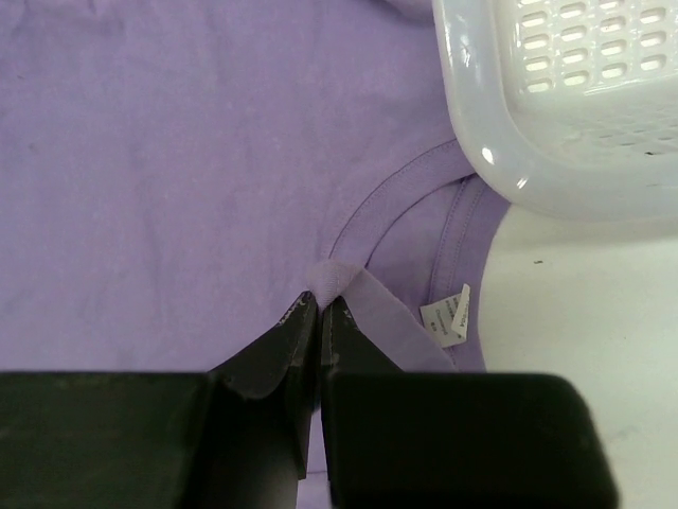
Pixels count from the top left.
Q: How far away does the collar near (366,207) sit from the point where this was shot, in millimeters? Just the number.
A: 221
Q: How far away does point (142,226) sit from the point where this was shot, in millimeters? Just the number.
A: 242
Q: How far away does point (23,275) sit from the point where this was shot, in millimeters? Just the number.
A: 261
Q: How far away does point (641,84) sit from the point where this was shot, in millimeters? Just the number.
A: 186
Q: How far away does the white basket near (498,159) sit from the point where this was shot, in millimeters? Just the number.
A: 117
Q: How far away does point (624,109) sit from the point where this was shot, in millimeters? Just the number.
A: 183
